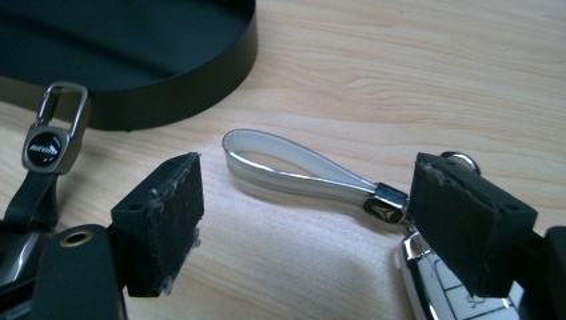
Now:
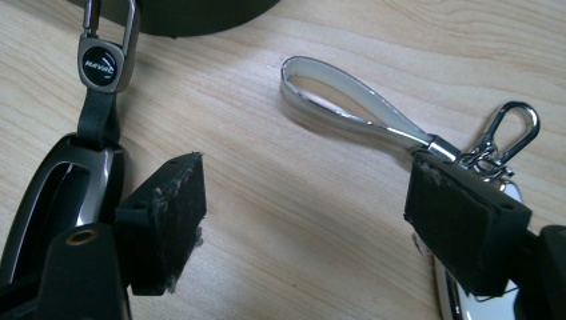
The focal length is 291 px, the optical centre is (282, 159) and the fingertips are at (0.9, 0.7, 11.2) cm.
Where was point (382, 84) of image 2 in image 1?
[324, 151]
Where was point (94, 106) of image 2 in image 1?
[30, 187]
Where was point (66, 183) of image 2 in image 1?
out of view
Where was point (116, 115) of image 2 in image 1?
[55, 198]
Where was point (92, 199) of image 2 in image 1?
out of view
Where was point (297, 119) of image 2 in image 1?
[245, 190]
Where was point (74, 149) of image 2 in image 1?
out of view
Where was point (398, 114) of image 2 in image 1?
[342, 170]
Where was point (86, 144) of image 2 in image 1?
[10, 228]
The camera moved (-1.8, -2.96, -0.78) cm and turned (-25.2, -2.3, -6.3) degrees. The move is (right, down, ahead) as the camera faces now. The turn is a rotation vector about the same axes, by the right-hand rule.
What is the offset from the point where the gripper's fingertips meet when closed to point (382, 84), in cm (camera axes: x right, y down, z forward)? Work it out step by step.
In image 1: (324, 151)
Lens distortion: small
Corrected for the turn = (324, 151) rotated by (25.2, 2.3, 6.3) degrees = (350, 18)
Parallax in y = 18 - 84 = -66 px
Pixels from centre = 18 - 159 = -141 px
Depth = (focal length * move down - pixels from centre * move ahead) / parallax = (291 * (-2.96) - (-141) * (-0.78)) / (-66) = (-861.36 - 109.98) / (-66) = -971.34 / (-66) = 14.7 cm
Right of the camera = (x - centre x) * depth / focal length = (382 - 282) * 14.7 / 291 = 5.1 cm
Down from the camera = (y - centre y) * depth / focal length = (84 - 159) * 14.7 / 291 = -3.8 cm
Offset = (right, down, depth) - fingertips = (5.1, -3.8, 14.7) - (0.9, 0.7, 11.2) = (4.2, -4.5, 3.5) cm
Between the fingers? no
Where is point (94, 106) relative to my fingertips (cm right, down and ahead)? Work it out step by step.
In image 1: (30, 187)
Lens distortion: small
Corrected for the turn = (30, 187) rotated by (25.2, 2.3, 6.3) degrees = (37, 27)
Parallax in y = 27 - 106 = -79 px
Pixels from centre = 27 - 159 = -132 px
Depth = (focal length * move down - pixels from centre * move ahead) / parallax = (291 * (-2.96) - (-132) * (-0.78)) / (-79) = (-861.36 - 102.96) / (-79) = -964.32 / (-79) = 12.2 cm
Right of the camera = (x - centre x) * depth / focal length = (94 - 282) * 12.2 / 291 = -7.9 cm
Down from the camera = (y - centre y) * depth / focal length = (106 - 159) * 12.2 / 291 = -2.2 cm
Offset = (right, down, depth) - fingertips = (-7.9, -2.2, 12.2) - (0.9, 0.7, 11.2) = (-8.8, -2.9, 1.0) cm
Between the fingers? no
